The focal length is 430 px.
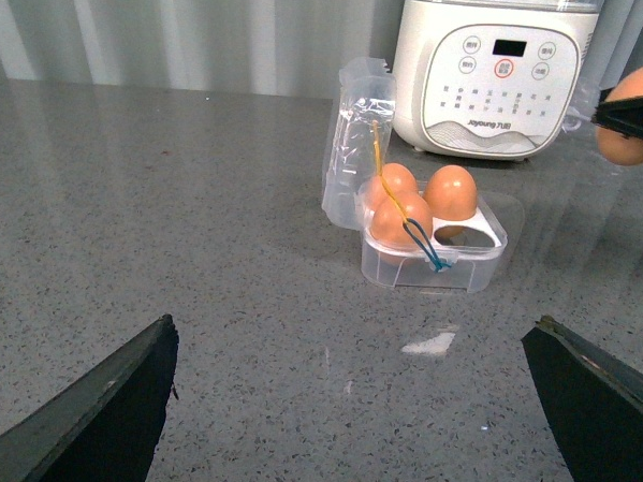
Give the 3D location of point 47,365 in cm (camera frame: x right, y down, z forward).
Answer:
(-15.0, 6.8, 23.0)

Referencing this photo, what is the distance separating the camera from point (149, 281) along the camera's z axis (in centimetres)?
29.5

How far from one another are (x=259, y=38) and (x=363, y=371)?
0.63 m

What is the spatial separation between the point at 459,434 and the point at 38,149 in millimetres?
521

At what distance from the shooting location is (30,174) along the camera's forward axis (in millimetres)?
427

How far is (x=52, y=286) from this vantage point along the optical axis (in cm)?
28.6

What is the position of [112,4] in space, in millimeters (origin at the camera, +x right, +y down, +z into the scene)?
(-336, -379, 674)

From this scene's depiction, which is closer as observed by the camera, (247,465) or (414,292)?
(247,465)

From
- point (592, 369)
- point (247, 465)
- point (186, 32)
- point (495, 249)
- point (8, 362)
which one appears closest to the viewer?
point (592, 369)

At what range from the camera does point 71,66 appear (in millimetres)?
727

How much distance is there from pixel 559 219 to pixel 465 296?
0.18 m

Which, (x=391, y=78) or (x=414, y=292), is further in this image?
(x=414, y=292)

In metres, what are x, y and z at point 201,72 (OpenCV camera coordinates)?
(-0.207, -0.290, 0.731)

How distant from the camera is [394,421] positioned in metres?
0.21

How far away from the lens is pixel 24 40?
27.80 inches

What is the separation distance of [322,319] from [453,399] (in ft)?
0.30

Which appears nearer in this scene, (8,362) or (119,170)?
(8,362)

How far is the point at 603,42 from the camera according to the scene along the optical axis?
65.6 cm

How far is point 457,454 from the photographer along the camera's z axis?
202mm

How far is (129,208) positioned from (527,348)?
0.36 meters

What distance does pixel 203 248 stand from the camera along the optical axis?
0.33 metres

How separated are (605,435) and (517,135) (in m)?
0.46

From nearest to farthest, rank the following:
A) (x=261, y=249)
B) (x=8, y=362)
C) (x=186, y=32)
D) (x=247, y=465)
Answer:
(x=247, y=465), (x=8, y=362), (x=261, y=249), (x=186, y=32)
